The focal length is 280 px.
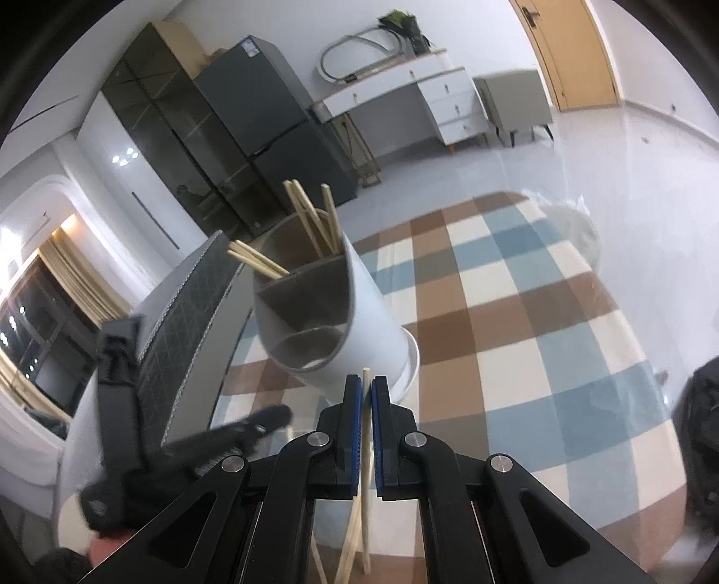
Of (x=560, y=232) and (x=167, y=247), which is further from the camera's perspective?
(x=167, y=247)

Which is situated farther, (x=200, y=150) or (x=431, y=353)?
(x=200, y=150)

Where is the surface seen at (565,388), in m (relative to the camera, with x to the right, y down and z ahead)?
(0.173, 0.067, 0.190)

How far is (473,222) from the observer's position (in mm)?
406

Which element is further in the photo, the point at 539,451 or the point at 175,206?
the point at 175,206

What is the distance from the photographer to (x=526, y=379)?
21.6cm

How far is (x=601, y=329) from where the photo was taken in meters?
0.199

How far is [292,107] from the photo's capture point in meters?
1.297

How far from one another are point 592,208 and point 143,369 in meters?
1.599

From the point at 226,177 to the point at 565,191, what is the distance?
2118 millimetres

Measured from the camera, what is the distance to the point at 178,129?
1.363 m

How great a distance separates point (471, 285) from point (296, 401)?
0.264 meters

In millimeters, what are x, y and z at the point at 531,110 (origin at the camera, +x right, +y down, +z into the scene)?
(973, -1194, 1089)

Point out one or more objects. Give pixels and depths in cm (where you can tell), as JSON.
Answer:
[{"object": "grey sofa", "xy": [193, 297], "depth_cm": 87.7}, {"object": "wooden chopstick", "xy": [366, 431]}]

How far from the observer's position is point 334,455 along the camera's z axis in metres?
0.073

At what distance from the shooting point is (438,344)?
0.292 meters

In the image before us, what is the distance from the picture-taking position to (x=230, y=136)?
1.474m

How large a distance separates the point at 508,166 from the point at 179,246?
2.698 metres
